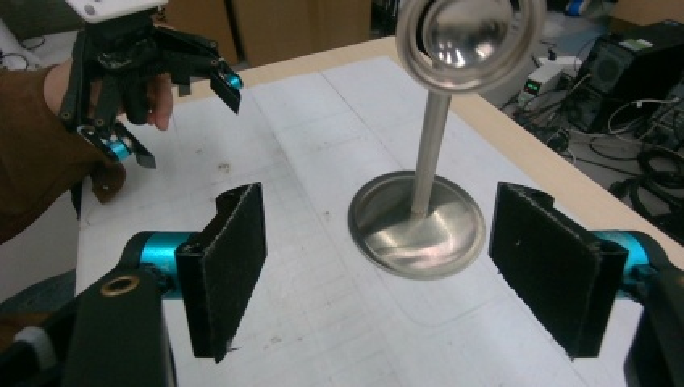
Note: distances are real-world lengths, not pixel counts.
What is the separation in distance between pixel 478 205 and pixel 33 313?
548 millimetres

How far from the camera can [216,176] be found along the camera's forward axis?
0.438 m

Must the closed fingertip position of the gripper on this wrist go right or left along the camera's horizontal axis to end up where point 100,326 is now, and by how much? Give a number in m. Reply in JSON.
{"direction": "left", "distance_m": 0.045}

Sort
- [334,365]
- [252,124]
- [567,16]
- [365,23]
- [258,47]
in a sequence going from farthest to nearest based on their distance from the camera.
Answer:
[567,16] > [365,23] > [258,47] > [252,124] > [334,365]

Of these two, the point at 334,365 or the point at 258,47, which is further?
the point at 258,47

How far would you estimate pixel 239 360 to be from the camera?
0.288 metres

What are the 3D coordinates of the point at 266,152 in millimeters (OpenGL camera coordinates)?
(-98, 56, -467)

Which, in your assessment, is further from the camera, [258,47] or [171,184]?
[258,47]

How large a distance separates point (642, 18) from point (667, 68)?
3.143ft

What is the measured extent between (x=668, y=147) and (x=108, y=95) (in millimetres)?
1808

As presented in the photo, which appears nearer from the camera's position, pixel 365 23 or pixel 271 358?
pixel 271 358

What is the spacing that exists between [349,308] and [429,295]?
0.076m

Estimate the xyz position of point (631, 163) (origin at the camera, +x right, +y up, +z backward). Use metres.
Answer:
(1.129, 0.119, -1.347)

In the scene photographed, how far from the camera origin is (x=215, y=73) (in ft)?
1.096

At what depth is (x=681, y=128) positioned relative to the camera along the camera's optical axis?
1308 mm

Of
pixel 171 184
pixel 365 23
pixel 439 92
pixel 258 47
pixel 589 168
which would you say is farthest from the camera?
pixel 365 23

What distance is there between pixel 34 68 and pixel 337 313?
2.210 meters

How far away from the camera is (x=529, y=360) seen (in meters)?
0.284

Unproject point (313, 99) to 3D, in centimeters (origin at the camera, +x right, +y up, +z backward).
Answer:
(-4.2, 14.9, -54.9)

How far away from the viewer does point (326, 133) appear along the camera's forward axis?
491mm

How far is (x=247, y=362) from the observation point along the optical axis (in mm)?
287

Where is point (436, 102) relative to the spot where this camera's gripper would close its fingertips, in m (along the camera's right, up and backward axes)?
(0.065, 0.079, -0.157)

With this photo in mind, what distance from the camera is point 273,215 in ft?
1.293

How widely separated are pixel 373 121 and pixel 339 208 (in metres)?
0.169

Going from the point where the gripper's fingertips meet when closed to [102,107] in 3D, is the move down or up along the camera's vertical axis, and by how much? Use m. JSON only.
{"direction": "up", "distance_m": 0.079}

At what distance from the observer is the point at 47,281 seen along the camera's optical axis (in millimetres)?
480

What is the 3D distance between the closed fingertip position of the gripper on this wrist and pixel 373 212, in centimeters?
27.6
